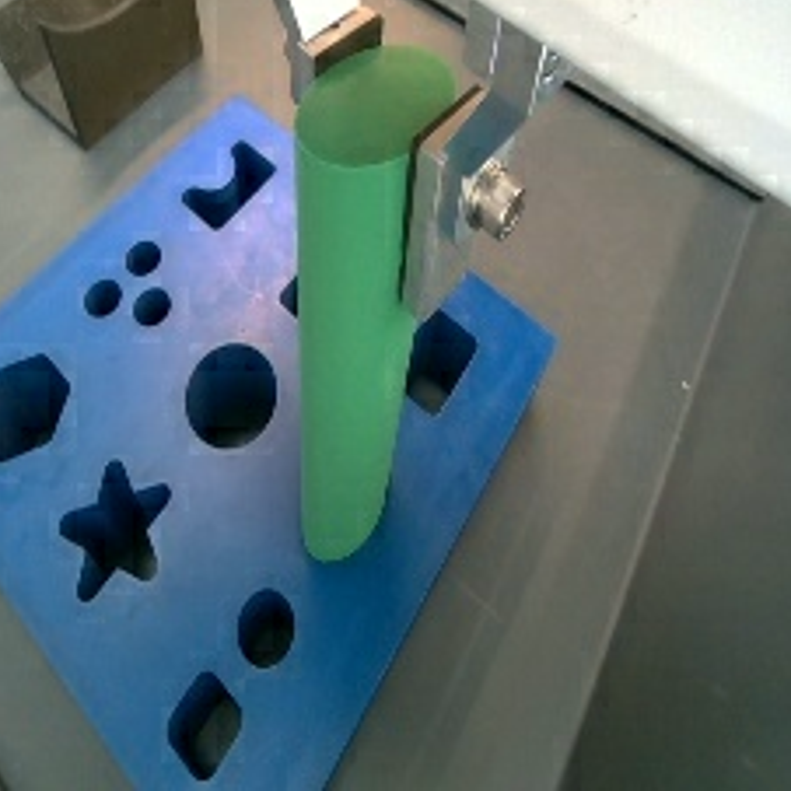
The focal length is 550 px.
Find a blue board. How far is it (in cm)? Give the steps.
Pixel: (117, 442)
Edges: (9, 304), (416, 614)
Span in the image = √((416 − 9)² + (614 − 304)²) = 512 px
Physical span ≈ 22.9 cm
Distance from the camera = focal length × physical span ÷ span in the image = 550 × 22.9 ÷ 512 = 24.6 cm
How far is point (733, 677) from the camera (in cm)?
20.3
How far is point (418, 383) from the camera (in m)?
0.32
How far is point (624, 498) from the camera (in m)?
0.30
